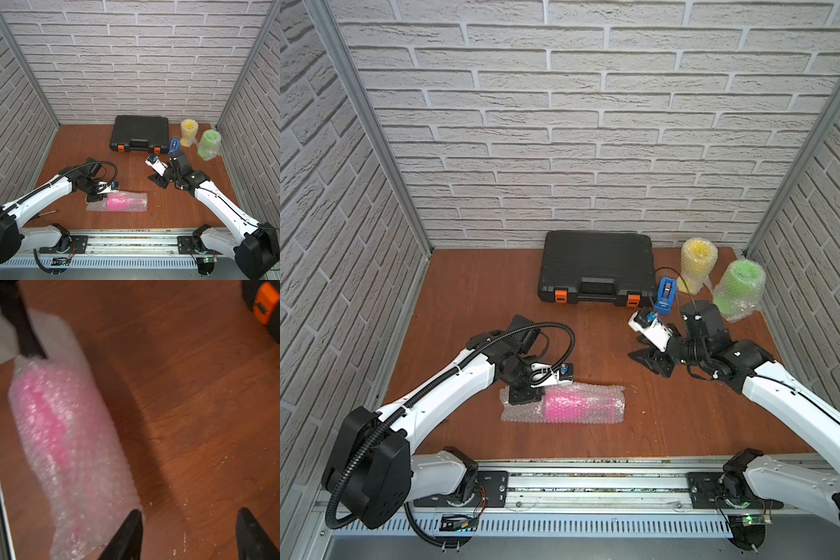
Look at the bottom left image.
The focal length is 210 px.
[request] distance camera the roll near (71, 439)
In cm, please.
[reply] 21.7
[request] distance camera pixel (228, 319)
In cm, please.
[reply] 32.3
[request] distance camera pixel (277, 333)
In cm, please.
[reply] 27.8
